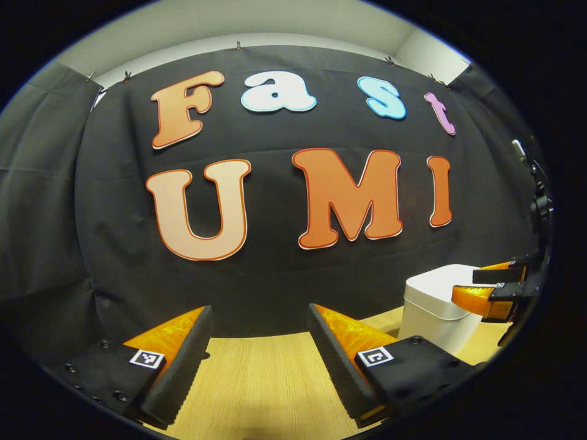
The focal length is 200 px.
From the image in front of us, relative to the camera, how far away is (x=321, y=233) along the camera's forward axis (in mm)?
561

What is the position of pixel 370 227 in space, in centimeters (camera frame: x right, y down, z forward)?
(24.8, 2.6, 59.0)

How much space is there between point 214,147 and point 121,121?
1.473ft

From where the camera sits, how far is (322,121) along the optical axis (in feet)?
1.84

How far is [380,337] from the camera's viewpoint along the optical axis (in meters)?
0.09

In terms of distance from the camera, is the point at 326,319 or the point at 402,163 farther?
the point at 402,163

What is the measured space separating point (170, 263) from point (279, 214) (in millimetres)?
363

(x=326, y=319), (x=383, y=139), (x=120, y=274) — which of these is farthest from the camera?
(x=383, y=139)

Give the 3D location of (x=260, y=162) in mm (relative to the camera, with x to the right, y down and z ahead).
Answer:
(-88, -184, 527)

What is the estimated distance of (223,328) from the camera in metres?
0.52

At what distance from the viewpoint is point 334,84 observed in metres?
0.57

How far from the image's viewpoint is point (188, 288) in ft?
1.62

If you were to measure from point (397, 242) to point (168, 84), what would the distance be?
109.2cm

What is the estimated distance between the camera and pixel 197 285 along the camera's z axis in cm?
49.8

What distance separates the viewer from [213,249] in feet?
1.65

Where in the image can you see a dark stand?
(538, 195)

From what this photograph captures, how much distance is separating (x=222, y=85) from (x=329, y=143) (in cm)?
44.9
